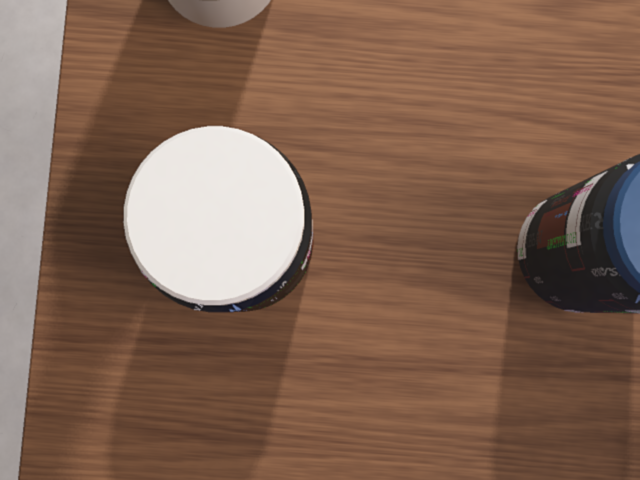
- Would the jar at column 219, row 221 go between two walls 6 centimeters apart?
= No
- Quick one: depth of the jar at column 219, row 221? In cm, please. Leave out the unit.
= 31.9
